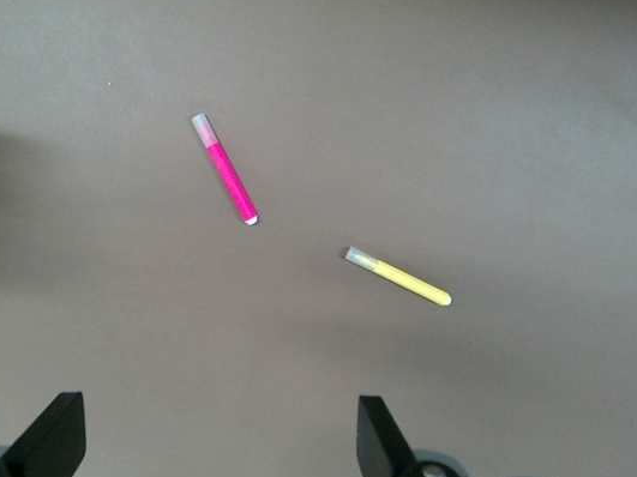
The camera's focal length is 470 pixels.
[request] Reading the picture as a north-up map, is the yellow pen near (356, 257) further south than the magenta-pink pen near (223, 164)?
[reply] Yes.
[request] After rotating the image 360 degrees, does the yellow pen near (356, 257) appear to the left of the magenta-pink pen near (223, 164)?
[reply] No.
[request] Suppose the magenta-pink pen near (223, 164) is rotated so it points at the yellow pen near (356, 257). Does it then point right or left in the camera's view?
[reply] Right.
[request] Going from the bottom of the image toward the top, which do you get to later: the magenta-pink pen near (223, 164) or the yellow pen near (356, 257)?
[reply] The magenta-pink pen.
